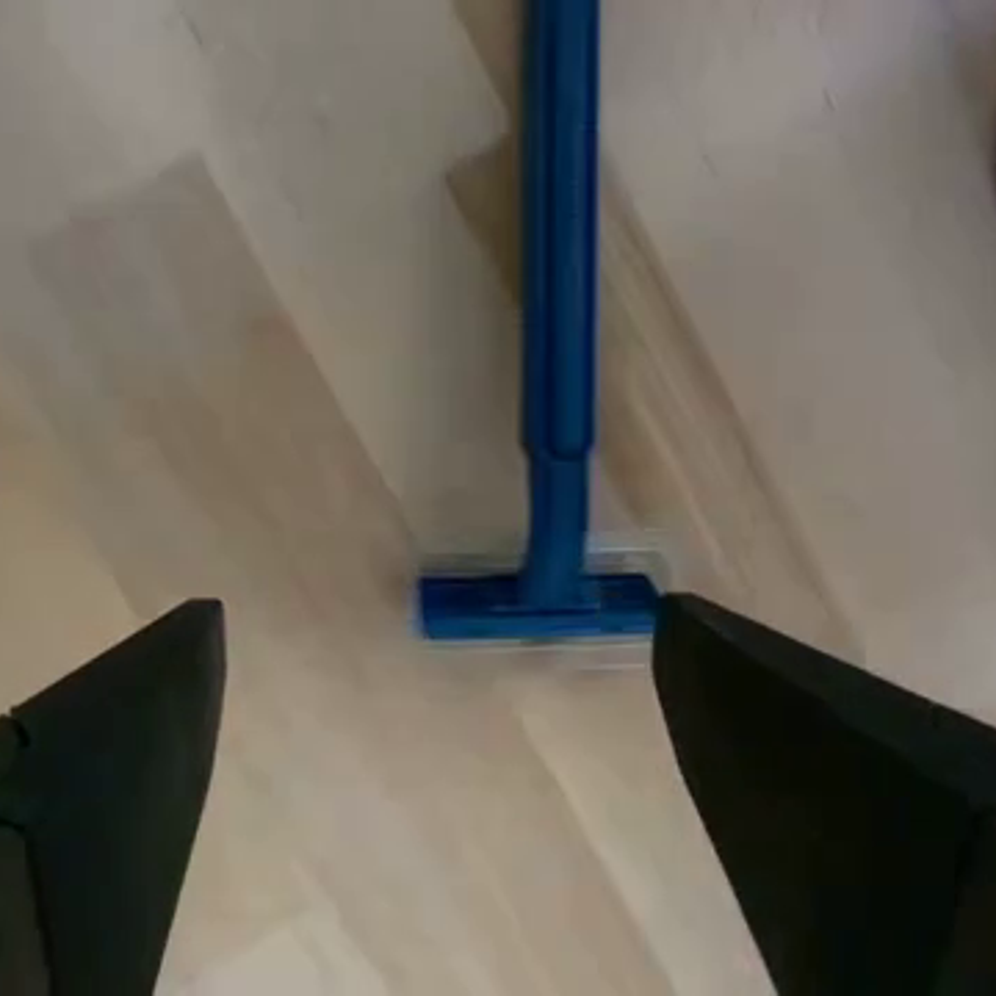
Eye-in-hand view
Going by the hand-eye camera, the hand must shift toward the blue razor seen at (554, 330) up.
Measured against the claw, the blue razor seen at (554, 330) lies right.
